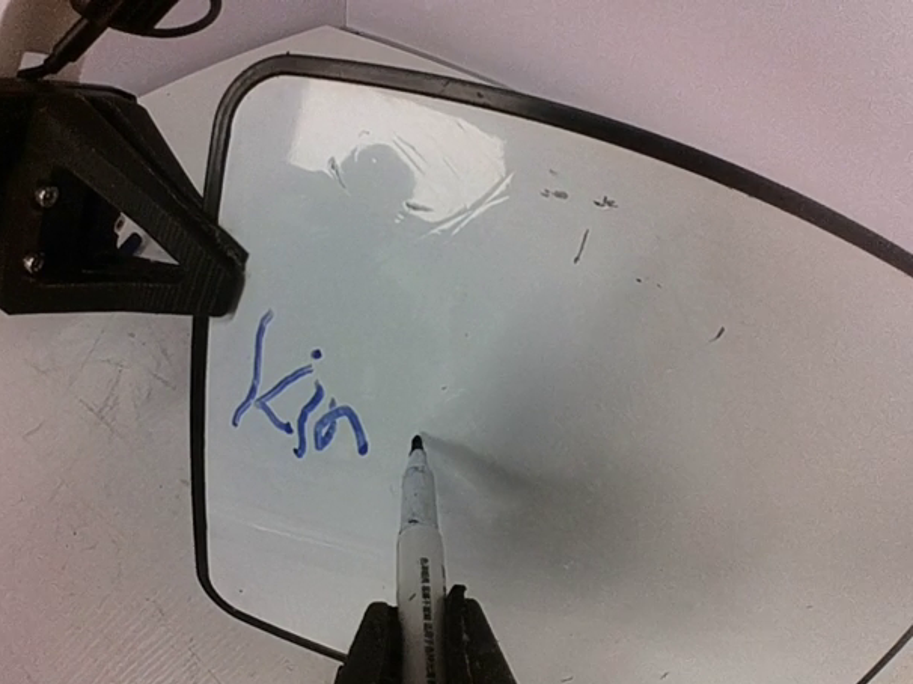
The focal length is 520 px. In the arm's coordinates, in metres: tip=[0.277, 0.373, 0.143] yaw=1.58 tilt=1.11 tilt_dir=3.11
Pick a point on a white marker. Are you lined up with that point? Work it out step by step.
White marker: pixel (418, 550)
Where the gripper would land, going straight down: (430, 625)
Gap right in the image ≈ -0.003 m
Gap up in the image ≈ 0.014 m
Image right, in the arm's axes = (cos(yaw), sin(yaw)) = (cos(1.58), sin(1.58)) = (-0.009, 1.000)
Image up, in the arm's axes = (-sin(yaw), cos(yaw)) = (-1.000, -0.009)
Move = gap right × image right + gap up × image up = -0.003 × (-0.009, 1.000) + 0.014 × (-1.000, -0.009) = (-0.014, -0.003) m
Target = tip + move = (0.277, 0.373) + (-0.014, -0.003) = (0.263, 0.370) m
Length of the move = √((-0.014)² + (-0.003)²) = 0.014 m
Lined up (within 0.02 m)? 0.014 < 0.02, so yes
